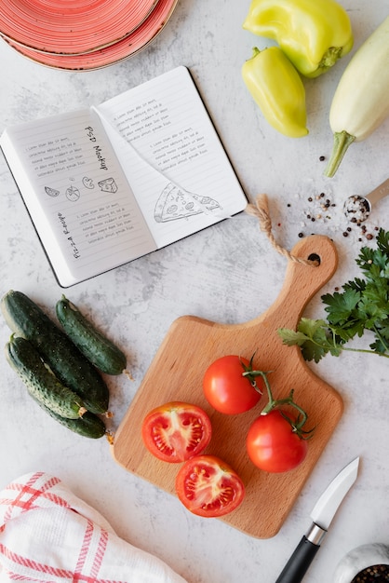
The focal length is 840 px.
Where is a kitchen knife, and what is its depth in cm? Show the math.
Location: (319, 524)
Edges: (287, 582), (356, 457)
Apparent size = √((356 - 287)² + (582 - 457)²) = 143 px
Physical size ≈ 14.1 cm
Depth = focal length · physical size / apparent size = 840 · 14.1 / 143 = 82.8 cm
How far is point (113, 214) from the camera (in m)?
0.825
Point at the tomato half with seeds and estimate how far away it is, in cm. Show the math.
Location: (176, 431)
Edges: (141, 436), (210, 427)
Apparent size = √((210 - 141)² + (436 - 427)²) = 70 px
Physical size ≈ 6.6 cm
Depth = focal length · physical size / apparent size = 840 · 6.6 / 70 = 79.2 cm
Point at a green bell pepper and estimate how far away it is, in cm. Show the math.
Location: (277, 90)
Edges: (256, 47), (300, 137)
Apparent size = √((300 - 256)² + (137 - 47)²) = 100 px
Physical size ≈ 9.4 cm
Depth = focal length · physical size / apparent size = 840 · 9.4 / 100 = 79.0 cm
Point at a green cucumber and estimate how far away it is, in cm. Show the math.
Location: (42, 379)
Edges: (7, 342), (76, 418)
Apparent size = √((76 - 7)² + (418 - 342)²) = 103 px
Physical size ≈ 9.8 cm
Depth = focal length · physical size / apparent size = 840 · 9.8 / 103 = 79.9 cm
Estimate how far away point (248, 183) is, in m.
0.845
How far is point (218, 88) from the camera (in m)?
0.843
